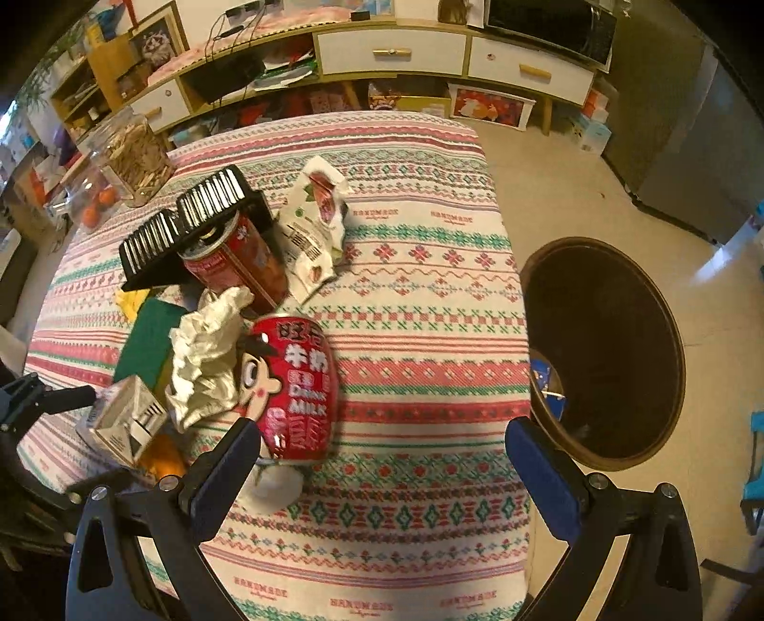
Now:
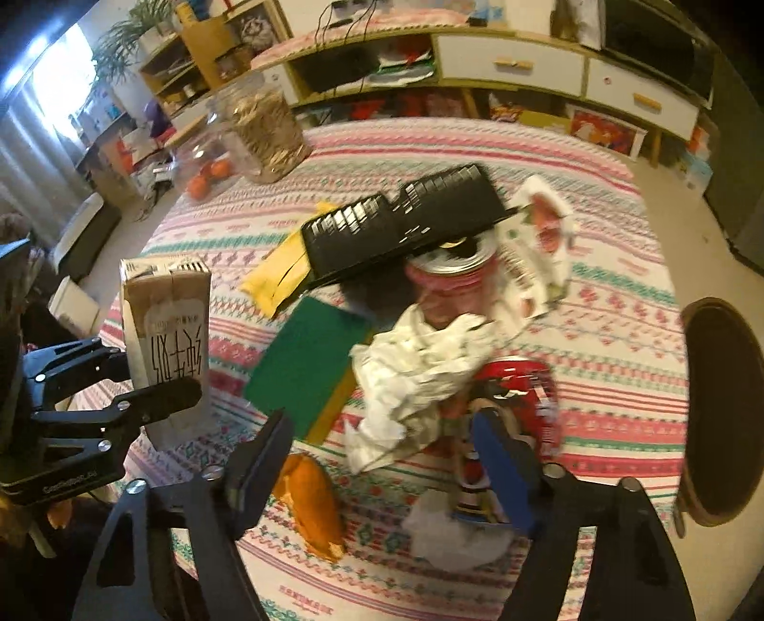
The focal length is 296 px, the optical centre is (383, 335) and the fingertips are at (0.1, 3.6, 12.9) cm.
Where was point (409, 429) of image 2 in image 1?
[202, 387]
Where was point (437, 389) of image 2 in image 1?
[205, 349]
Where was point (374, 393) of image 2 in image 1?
[175, 362]
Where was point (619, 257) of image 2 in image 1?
[433, 211]
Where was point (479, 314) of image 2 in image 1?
[243, 285]
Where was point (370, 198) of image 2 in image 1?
[159, 213]
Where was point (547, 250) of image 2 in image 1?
[325, 219]
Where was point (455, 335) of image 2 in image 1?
[220, 305]
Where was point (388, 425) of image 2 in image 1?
[182, 383]
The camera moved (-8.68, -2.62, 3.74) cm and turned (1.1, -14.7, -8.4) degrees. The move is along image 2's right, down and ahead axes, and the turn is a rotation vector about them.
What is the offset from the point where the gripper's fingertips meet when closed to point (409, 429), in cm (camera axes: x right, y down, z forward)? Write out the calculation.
Same point in image 1: (202, 387)
Lens distortion: too large to triangulate
Depth by eye ≈ 14.4 cm
Right of the camera ≈ 1.3 cm
Down from the camera ≈ 4.8 cm
Offset = (right, down, depth) − fingertips = (1.3, 4.8, 14.4) − (0.1, 3.6, 12.9) = (1.2, 1.2, 1.5) cm
Is that point where the fingertips would close? maybe
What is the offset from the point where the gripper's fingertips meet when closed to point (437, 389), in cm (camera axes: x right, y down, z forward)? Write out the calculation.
Same point in image 1: (205, 349)
Lens distortion: too large to triangulate
Depth by eye ≈ 13.1 cm
Right of the camera = (x − centre x) × depth ÷ focal length = (437 − 383) × 13.1 ÷ 296 = 2.4 cm
Down from the camera = (y − centre y) × depth ÷ focal length = (389 − 335) × 13.1 ÷ 296 = 2.4 cm
Offset = (right, down, depth) − fingertips = (2.4, 2.4, 13.1) − (0.1, 3.6, 12.9) = (2.3, -1.2, 0.2) cm
Is that point where the fingertips would close? maybe
